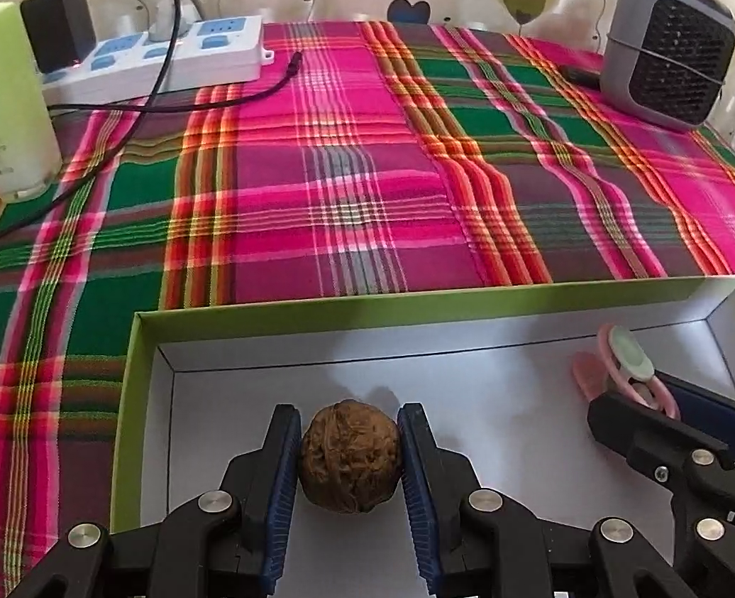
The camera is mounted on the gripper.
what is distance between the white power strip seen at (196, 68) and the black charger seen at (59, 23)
That's roughly 12 centimetres.
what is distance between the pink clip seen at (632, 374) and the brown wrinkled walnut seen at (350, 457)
That's roughly 9 centimetres.
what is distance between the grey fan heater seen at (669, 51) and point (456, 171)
That's roughly 23 centimetres.
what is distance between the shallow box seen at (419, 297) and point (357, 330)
That's roughly 2 centimetres.
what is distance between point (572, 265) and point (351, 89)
That's roughly 17 centimetres.
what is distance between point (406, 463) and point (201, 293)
That's roughly 10 centimetres.
